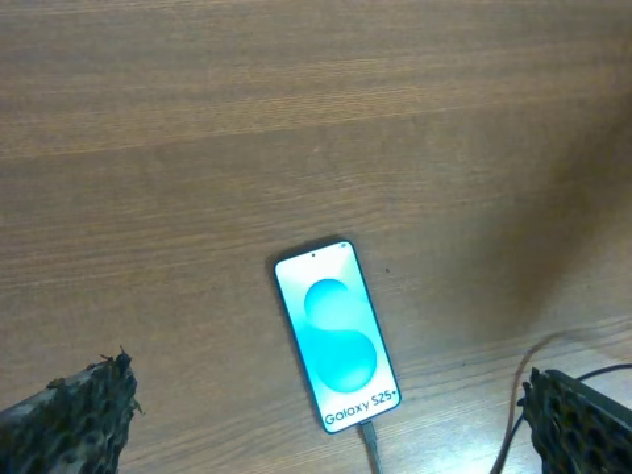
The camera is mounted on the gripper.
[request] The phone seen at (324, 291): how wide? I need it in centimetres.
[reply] Best guess: 7.2 centimetres.
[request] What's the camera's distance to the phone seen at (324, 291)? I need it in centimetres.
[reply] That's 37.5 centimetres.
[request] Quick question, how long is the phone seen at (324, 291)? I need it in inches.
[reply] 6.1 inches.
